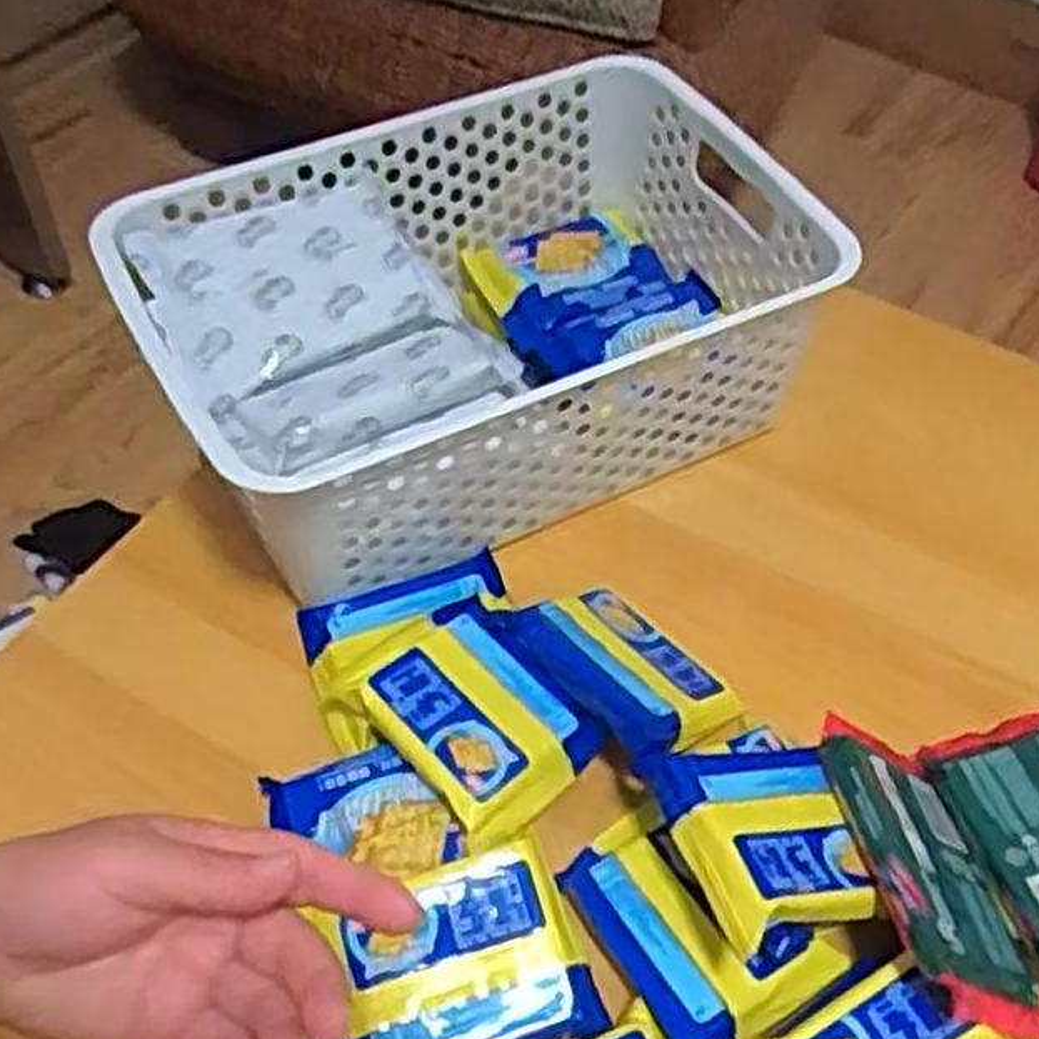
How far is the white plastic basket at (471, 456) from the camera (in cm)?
61.2
